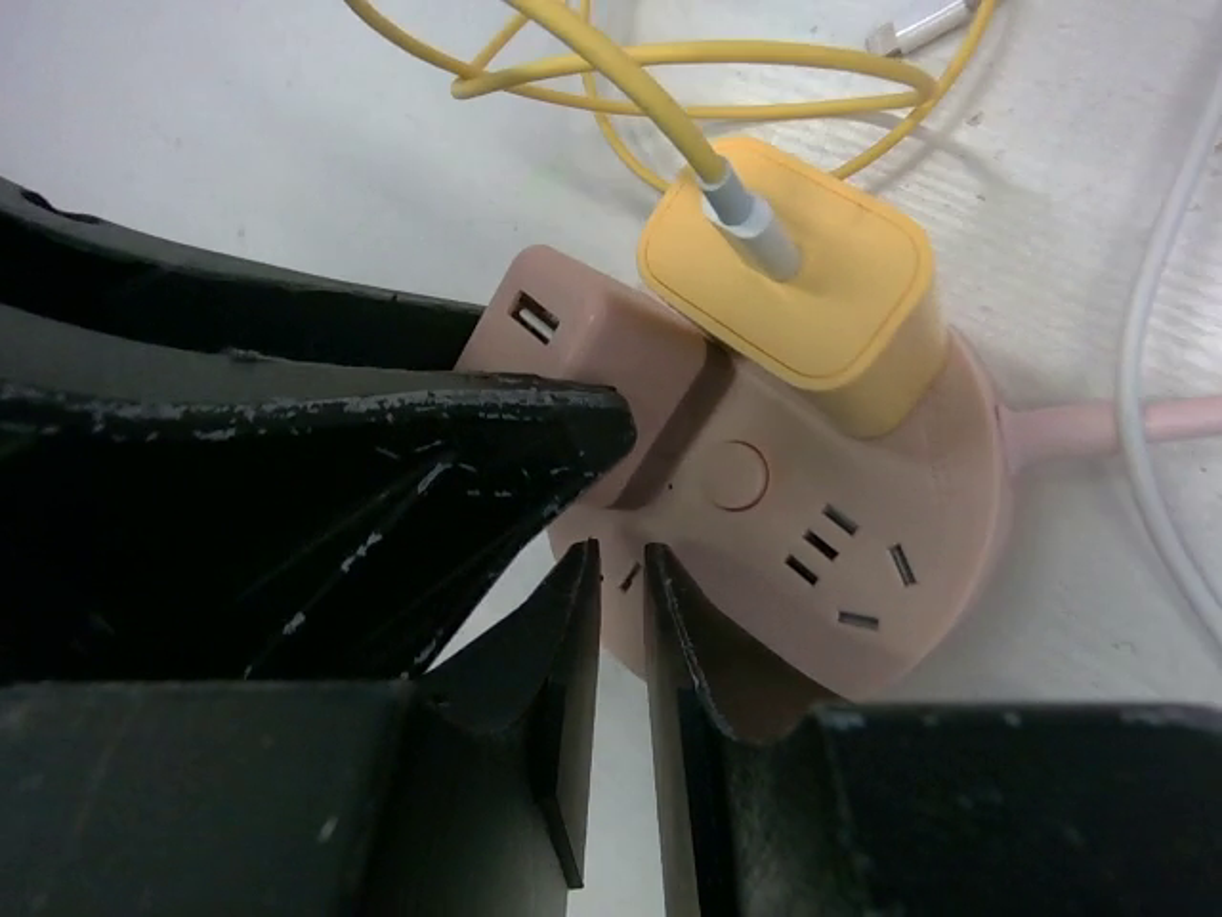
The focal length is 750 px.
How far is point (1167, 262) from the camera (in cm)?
14.1
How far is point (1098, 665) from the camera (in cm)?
15.2
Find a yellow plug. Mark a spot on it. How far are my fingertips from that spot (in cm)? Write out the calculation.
Where the fingertips would meet: at (619, 561), depth ≈ 14.9 cm
Yellow plug: at (850, 333), depth ≈ 10.1 cm
Forward = object depth − fingertip depth = 10.1 − 14.9 = -4.8 cm
Right of the fingertips ≈ 3.1 cm
Down from the fingertips ≈ -3.6 cm
Straight-line distance = √(forward² + right² + down²) = √((-4.8)² + 3.1² + (-3.6)²) = 6.8 cm
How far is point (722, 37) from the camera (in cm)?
18.6
